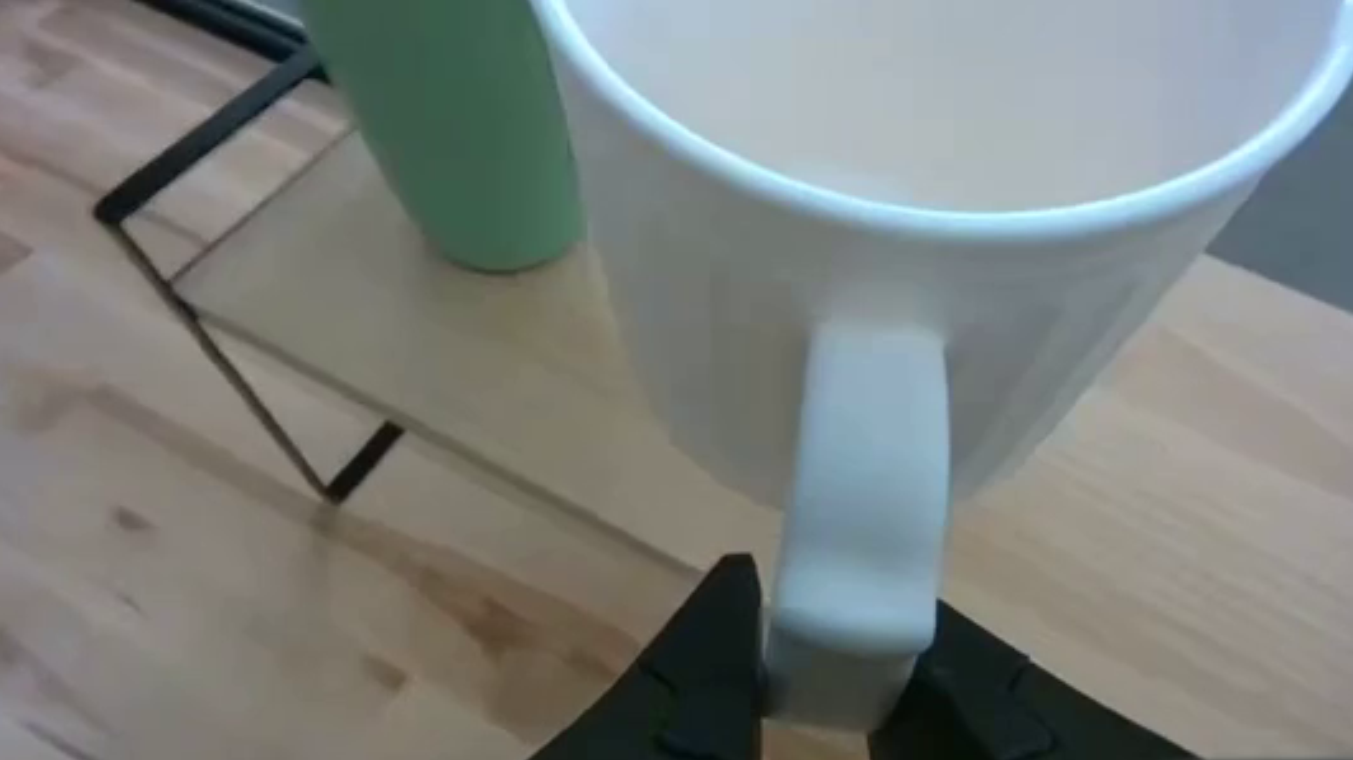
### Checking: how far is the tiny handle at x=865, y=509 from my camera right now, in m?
about 0.074 meters

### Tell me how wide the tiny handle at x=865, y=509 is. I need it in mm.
about 14 millimeters

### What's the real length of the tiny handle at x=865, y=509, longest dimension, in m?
about 0.039 meters

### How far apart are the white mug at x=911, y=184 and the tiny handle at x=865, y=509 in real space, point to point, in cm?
about 8.3 centimeters

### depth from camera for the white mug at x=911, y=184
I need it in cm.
about 13.7 centimeters

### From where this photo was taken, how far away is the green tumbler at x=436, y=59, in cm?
about 19.5 centimeters

